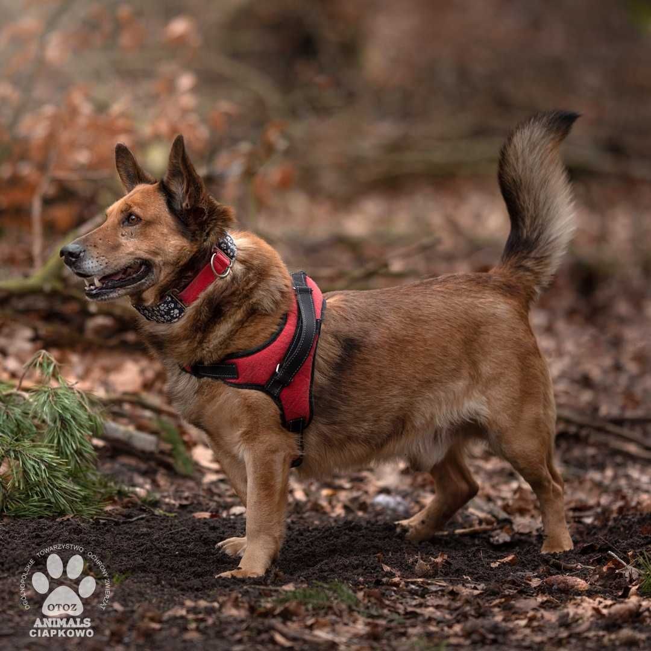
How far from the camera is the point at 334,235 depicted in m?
11.1

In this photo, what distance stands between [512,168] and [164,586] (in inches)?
128

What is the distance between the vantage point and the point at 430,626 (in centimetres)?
383

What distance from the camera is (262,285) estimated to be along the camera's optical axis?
4629 millimetres

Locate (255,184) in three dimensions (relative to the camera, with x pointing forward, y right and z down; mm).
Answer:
(9750, -792, -1595)

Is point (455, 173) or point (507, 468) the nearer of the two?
point (507, 468)

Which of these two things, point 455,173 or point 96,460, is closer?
point 96,460

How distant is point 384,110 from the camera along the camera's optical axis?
18.1 metres

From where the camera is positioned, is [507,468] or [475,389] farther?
[507,468]

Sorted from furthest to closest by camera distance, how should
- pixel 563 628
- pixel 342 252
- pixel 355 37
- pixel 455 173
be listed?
pixel 355 37
pixel 455 173
pixel 342 252
pixel 563 628

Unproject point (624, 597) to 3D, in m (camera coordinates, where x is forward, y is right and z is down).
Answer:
(4.25, 1.47, 1.34)

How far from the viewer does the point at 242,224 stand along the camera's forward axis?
8984mm

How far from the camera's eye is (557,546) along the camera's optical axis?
524 cm

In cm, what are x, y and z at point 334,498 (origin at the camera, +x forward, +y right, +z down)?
(645, 7, 129)

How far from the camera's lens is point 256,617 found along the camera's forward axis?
3.75 m

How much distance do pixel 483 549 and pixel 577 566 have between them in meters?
0.66

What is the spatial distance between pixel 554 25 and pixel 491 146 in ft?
19.5

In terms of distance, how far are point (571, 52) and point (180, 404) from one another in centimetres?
1694

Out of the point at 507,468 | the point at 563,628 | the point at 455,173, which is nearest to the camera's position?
the point at 563,628

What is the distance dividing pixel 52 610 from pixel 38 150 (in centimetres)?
596

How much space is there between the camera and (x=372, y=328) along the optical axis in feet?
16.2

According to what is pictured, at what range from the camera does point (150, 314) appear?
15.1ft

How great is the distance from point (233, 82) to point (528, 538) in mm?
11042
